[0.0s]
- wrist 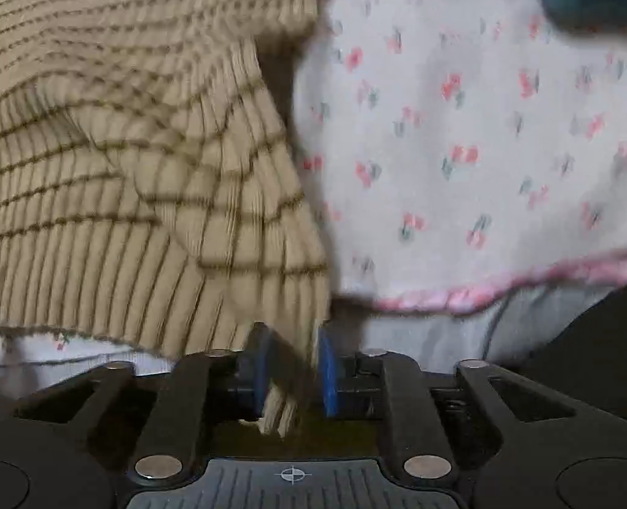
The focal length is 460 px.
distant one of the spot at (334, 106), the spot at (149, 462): the spot at (334, 106)
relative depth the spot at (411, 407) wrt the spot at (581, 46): -5.5 inches
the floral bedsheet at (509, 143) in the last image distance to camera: 8.2 inches
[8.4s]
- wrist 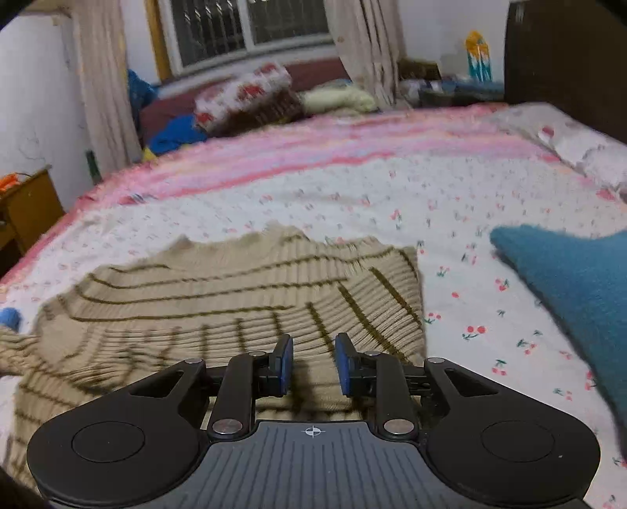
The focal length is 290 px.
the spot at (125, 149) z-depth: 68.1 inches
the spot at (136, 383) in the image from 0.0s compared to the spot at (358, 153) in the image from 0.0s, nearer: the spot at (136, 383) in the image from 0.0s
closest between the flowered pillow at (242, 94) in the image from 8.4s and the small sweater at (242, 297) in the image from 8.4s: the small sweater
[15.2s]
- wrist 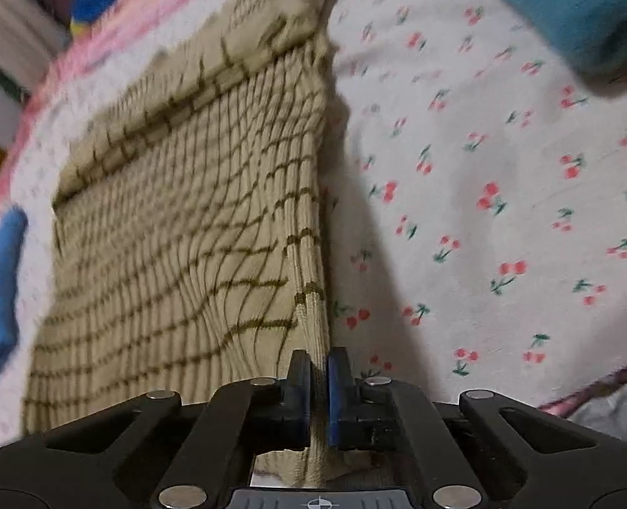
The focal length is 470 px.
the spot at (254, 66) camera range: 14.5 inches
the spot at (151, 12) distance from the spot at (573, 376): 37.0 inches
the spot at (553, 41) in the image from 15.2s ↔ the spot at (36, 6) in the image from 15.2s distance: 103.6 inches
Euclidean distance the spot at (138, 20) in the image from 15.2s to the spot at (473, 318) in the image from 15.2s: 36.5 inches
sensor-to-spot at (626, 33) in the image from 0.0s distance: 8.3 inches
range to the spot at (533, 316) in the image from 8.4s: 7.0 inches
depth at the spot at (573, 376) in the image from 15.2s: 6.2 inches
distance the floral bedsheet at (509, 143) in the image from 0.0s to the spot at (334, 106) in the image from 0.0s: 3.6 inches
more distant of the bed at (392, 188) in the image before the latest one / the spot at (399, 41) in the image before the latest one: the spot at (399, 41) in the image before the latest one
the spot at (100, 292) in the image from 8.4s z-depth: 10.7 inches
